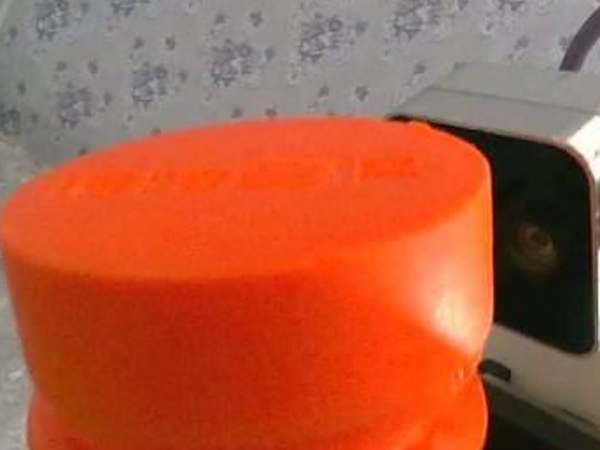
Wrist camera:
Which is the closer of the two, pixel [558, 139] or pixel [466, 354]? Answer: Pixel [466, 354].
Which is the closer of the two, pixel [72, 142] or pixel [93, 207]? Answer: Pixel [93, 207].
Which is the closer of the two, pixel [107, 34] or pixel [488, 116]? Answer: Pixel [488, 116].
